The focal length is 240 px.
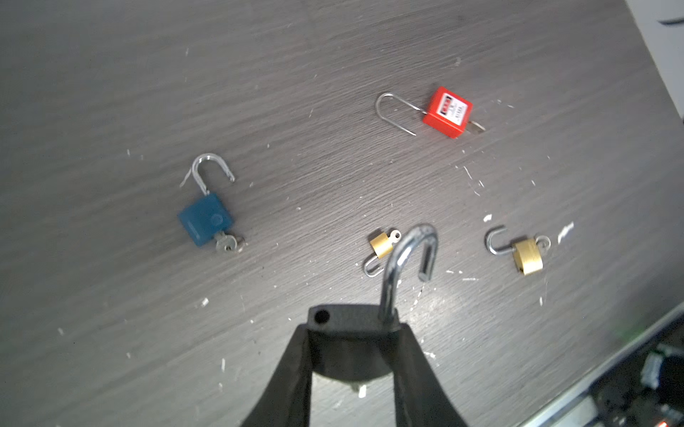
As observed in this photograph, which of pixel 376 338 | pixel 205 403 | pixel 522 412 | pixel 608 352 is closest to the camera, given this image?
pixel 376 338

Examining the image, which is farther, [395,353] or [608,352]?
[608,352]

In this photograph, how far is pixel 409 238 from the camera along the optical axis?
8.4 centimetres

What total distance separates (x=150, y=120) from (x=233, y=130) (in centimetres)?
7.9

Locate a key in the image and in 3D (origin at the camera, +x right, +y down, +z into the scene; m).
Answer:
(226, 243), at (-0.122, 0.036, 0.234)

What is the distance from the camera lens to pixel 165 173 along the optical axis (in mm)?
237

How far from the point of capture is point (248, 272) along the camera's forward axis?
0.240 metres

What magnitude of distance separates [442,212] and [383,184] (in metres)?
0.078

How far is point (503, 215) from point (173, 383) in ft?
1.268

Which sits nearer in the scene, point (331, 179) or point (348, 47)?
point (331, 179)

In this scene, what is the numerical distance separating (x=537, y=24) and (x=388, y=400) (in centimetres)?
49.5

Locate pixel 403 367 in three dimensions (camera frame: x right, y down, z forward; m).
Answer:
(0.016, 0.046, 0.072)

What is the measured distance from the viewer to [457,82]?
306mm

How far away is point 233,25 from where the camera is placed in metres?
0.266

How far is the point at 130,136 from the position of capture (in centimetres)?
23.5

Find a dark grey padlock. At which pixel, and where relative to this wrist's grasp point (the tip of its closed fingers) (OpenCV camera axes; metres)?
[352, 321], offset (0.001, -0.013, -0.011)

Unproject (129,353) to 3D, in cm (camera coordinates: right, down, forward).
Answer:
(-20.0, 12.7, 21.6)

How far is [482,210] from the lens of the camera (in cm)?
29.2

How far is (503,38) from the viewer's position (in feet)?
1.071

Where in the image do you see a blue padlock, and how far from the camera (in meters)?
[205, 221], 0.226 meters
